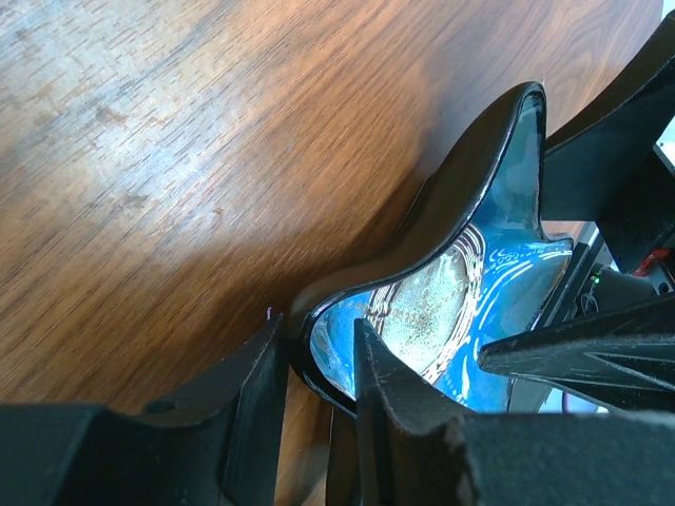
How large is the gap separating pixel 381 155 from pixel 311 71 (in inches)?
1.86

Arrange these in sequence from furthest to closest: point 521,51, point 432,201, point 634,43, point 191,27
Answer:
point 634,43 > point 521,51 > point 432,201 > point 191,27

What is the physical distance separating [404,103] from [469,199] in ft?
0.17

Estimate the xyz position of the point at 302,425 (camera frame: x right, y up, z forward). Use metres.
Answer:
(-0.018, -0.073, 0.178)

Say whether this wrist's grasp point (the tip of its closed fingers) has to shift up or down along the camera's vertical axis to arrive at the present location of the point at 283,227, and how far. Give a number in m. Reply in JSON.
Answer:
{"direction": "up", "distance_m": 0.034}

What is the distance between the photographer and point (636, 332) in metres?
0.13

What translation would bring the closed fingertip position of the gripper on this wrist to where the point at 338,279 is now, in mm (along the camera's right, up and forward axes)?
(6, 16, -3)

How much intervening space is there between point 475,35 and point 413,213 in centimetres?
9.6

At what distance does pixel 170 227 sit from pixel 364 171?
80 mm

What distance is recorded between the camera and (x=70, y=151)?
9.3 centimetres

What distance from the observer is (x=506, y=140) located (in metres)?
0.15

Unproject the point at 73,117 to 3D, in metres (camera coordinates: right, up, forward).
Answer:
(-0.061, 0.031, 0.092)

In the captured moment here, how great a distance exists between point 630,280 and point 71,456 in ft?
1.65

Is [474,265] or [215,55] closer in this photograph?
[215,55]

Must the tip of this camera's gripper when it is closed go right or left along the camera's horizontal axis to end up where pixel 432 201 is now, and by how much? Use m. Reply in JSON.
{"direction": "right", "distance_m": 0.043}

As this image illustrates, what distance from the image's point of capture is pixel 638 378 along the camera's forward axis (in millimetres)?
149

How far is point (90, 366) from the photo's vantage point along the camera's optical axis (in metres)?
0.11

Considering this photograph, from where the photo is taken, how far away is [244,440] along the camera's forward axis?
0.07m

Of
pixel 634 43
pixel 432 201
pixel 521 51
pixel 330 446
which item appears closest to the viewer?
pixel 432 201

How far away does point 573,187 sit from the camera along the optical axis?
20.3 cm

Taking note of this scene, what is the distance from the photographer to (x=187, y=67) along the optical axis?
0.11m

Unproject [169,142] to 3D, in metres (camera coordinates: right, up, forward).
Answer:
(-0.046, 0.030, 0.108)

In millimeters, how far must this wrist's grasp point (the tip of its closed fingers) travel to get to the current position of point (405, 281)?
54

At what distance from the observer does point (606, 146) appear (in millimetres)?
186

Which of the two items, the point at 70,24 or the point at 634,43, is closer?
the point at 70,24

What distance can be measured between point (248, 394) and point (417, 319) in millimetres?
137

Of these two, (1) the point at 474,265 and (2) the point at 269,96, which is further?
(1) the point at 474,265
